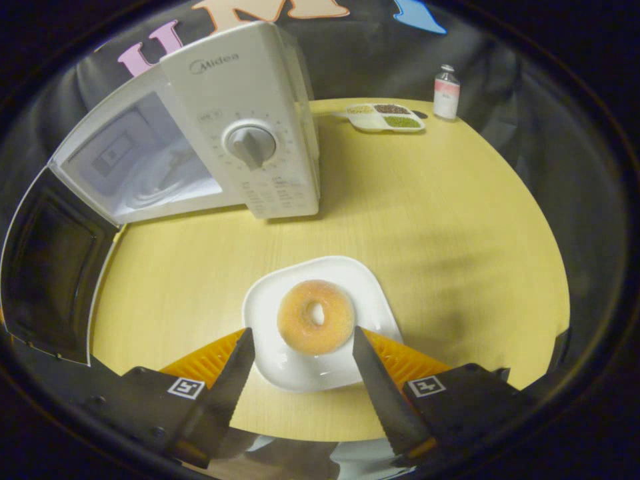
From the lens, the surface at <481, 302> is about 6.8 in away.
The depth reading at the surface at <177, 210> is 10.6 in.
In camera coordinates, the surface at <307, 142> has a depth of 6.6 in.
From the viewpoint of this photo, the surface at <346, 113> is 15.1 in away.
